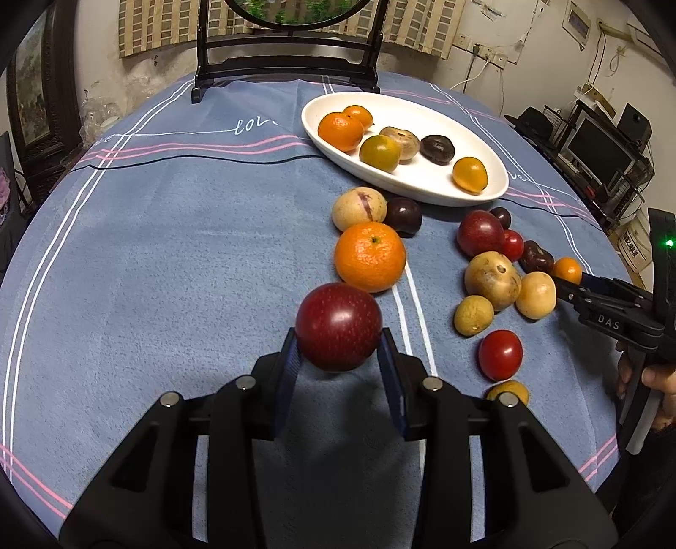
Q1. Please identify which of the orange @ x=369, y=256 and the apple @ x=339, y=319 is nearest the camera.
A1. the apple

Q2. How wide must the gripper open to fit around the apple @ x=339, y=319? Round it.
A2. around 4 centimetres

